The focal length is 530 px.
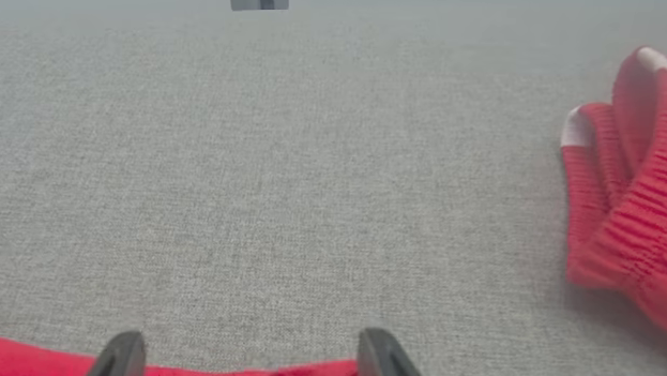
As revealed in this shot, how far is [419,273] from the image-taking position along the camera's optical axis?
19.6 centimetres

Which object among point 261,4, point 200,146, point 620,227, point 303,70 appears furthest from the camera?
point 261,4

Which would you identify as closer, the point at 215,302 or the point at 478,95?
the point at 215,302

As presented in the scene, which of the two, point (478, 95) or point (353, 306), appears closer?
point (353, 306)

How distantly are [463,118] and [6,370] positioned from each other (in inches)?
8.84

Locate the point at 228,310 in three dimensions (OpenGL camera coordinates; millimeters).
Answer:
(-36, -43, -179)

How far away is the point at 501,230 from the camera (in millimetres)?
214

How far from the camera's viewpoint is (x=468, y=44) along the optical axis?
33.9cm

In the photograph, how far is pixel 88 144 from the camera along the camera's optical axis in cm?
25.4

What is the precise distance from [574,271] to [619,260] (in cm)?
1.4

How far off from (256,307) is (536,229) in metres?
0.112

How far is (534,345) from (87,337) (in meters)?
0.150

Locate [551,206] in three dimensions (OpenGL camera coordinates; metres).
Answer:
(0.085, -0.008, -0.227)

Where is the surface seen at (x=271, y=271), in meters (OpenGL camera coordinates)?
(-0.022, -0.031, -0.193)

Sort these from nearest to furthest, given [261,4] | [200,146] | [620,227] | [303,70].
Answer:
[620,227] → [200,146] → [303,70] → [261,4]

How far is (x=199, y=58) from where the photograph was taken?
326mm

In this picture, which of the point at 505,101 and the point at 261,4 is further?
the point at 261,4

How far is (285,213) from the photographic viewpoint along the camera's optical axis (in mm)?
217

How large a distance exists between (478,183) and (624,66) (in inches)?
2.63

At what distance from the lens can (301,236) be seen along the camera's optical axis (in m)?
0.207

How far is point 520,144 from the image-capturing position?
0.843 ft

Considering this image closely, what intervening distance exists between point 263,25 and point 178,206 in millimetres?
187

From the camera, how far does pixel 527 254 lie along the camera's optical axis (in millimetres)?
206
